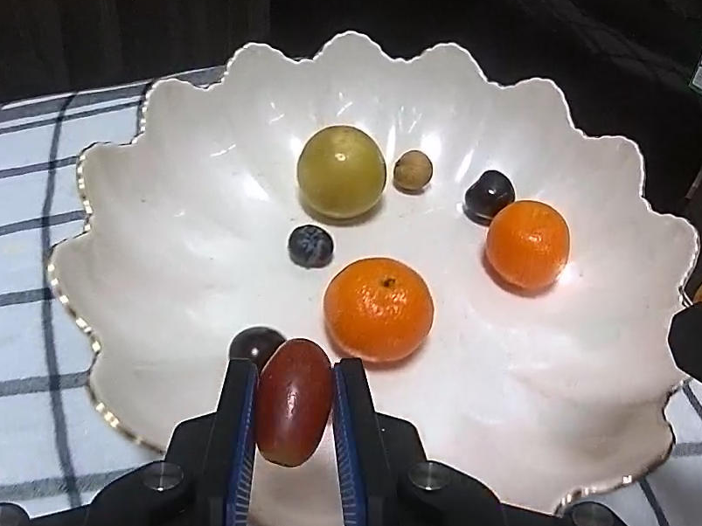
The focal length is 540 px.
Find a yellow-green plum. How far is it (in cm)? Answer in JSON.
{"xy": [340, 171], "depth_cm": 27.2}
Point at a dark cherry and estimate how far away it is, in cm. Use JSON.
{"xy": [489, 196], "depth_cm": 28.4}
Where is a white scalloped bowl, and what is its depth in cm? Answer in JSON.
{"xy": [607, 204], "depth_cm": 25.7}
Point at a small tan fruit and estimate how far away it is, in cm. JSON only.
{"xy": [412, 171], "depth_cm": 30.3}
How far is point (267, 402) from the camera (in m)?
0.12
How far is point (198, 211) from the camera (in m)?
0.28
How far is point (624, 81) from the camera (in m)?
0.43
